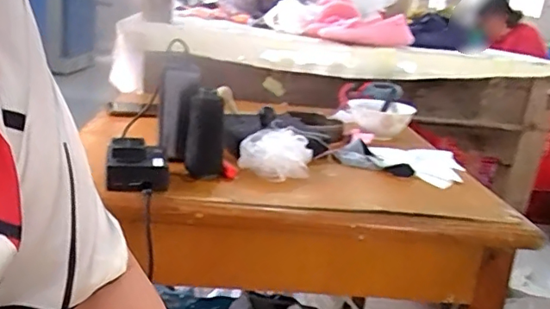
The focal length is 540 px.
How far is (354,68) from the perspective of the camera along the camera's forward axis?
121.7 centimetres

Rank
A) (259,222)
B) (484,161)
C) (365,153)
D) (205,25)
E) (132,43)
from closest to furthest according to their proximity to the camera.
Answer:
(259,222), (365,153), (132,43), (484,161), (205,25)

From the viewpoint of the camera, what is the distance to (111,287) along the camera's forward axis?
14.13 inches

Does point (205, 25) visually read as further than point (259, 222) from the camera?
Yes

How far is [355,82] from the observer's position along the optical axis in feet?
3.85

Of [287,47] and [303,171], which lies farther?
[287,47]

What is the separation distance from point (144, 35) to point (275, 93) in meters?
0.32

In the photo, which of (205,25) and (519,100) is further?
(205,25)

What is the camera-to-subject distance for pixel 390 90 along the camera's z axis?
112.0 centimetres

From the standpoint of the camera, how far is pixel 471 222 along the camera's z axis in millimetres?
651

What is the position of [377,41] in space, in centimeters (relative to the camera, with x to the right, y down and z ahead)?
(23.9, -26.4, 126.2)

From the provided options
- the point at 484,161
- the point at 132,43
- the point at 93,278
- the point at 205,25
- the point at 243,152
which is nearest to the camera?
the point at 93,278

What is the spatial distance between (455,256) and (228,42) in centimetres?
111.4

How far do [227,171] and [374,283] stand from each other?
23.0cm

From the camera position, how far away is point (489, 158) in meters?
1.30

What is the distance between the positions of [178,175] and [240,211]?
0.11 meters

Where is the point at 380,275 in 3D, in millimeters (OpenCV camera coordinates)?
(126, 144, 641)

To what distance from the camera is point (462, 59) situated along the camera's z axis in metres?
1.35

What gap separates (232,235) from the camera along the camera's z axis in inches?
25.17

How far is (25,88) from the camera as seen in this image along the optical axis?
0.841 feet

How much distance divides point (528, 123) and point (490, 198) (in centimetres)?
75.3

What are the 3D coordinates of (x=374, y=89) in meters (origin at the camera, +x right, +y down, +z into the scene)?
(0.210, -0.138, 1.137)

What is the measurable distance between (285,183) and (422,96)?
69.2 centimetres
